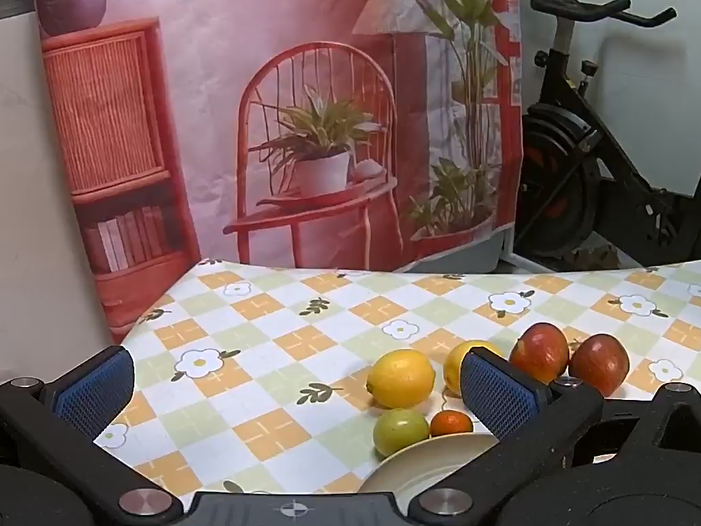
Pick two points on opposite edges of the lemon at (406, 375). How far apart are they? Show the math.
Real size ~ 6.2 cm
Endpoints: (371, 395), (430, 362)
Size in the image = sqrt((430 - 371)**2 + (395 - 362)**2) = 68 px
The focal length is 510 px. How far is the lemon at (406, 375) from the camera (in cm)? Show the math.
Depth = focal length * real size / size in the image = 510 * 6.2 / 68 = 46.5 cm
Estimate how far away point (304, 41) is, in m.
0.996
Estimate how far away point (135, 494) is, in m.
0.062
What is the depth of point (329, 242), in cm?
117.6
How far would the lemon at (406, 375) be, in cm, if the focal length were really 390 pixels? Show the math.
Depth = focal length * real size / size in the image = 390 * 6.2 / 68 = 35.6 cm
